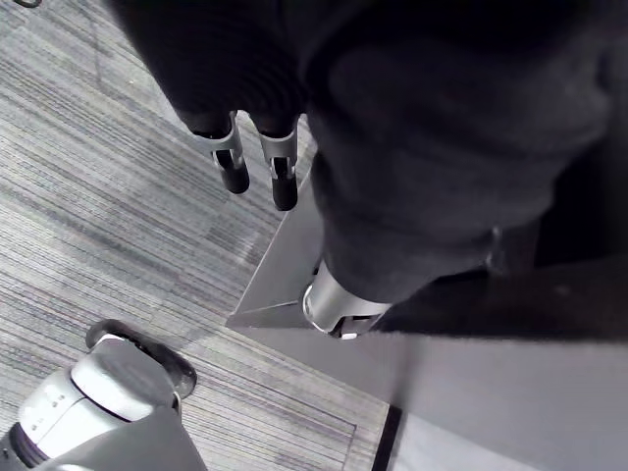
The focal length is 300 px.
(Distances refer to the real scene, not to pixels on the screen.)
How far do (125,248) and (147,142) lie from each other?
0.202m

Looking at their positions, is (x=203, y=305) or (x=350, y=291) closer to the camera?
(x=350, y=291)

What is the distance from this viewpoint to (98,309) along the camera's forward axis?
494 millimetres

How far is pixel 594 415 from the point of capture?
0.355 ft

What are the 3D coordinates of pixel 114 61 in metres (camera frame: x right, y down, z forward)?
(-0.390, -0.342, 0.558)

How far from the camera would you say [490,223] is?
0.068 m

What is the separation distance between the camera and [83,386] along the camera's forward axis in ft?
0.812

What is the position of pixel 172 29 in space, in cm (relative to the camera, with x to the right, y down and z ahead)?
(-3.7, -5.2, 7.2)

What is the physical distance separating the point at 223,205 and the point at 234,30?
56.2 centimetres

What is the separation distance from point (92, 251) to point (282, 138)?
0.513 metres

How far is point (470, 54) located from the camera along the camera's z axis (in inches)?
1.86

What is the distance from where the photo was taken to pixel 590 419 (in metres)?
0.114

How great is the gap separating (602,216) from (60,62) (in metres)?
0.764

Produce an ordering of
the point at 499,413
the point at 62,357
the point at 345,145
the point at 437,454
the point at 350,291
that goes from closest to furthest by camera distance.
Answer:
the point at 345,145
the point at 350,291
the point at 499,413
the point at 62,357
the point at 437,454

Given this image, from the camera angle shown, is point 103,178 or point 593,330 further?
point 103,178

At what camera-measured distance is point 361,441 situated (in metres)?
0.646

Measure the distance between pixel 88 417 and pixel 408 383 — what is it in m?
0.251

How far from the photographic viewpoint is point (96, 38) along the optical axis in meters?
0.553

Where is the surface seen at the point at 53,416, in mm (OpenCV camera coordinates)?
(-214, 137, 234)

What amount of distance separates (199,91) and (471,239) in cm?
8.8

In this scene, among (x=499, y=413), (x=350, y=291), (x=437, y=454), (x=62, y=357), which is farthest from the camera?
(x=437, y=454)

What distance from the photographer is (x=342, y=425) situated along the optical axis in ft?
2.084

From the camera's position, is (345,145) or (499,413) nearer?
(345,145)
